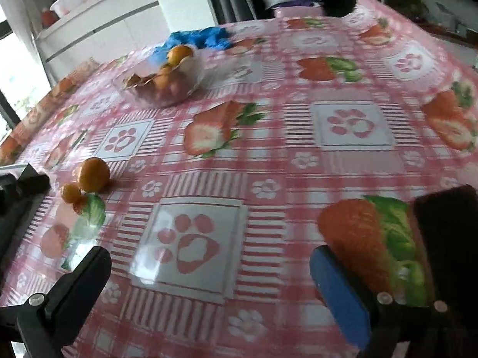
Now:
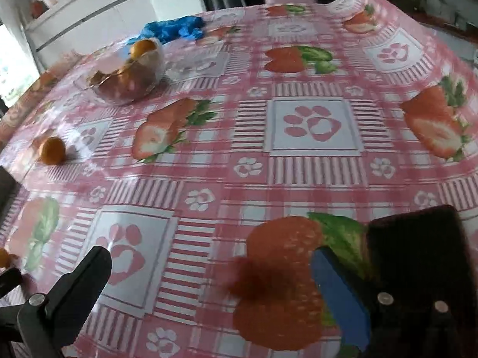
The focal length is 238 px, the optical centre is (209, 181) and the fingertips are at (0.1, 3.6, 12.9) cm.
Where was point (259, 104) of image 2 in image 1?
[302, 107]
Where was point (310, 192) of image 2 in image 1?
[361, 179]
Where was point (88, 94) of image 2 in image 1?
[125, 95]
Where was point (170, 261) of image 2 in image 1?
[246, 245]
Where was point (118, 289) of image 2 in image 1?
[192, 277]
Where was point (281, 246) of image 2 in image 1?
[346, 224]
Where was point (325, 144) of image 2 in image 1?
[365, 140]
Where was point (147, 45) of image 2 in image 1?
[185, 51]
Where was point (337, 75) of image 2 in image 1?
[364, 82]
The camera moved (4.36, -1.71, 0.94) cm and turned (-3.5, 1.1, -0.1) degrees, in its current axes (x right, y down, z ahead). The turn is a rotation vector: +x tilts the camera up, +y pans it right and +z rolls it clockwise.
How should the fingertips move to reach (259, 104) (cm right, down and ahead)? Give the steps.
Same point in image 1: (302, 107)
Lens distortion: too large to triangulate
Depth by eye ≈ 20.1 cm
Right of the camera ≈ 4.4 cm
Down from the camera ≈ -6.8 cm
From the fingertips = (right, down, depth) − fingertips = (4.4, -6.8, 20.1) − (0.1, 3.6, 12.9) = (4.3, -10.4, 7.2) cm
Between the fingers? no
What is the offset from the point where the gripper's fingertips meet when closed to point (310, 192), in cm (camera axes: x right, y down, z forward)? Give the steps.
Same point in image 1: (361, 179)
Lens distortion: too large to triangulate
Depth by eye ≈ 13.7 cm
Right of the camera ≈ 6.2 cm
Down from the camera ≈ 0.7 cm
From the fingertips = (right, down, depth) − fingertips = (6.2, 0.7, 13.7) − (0.1, 3.6, 12.9) = (6.1, -2.9, 0.8) cm
Between the fingers? no
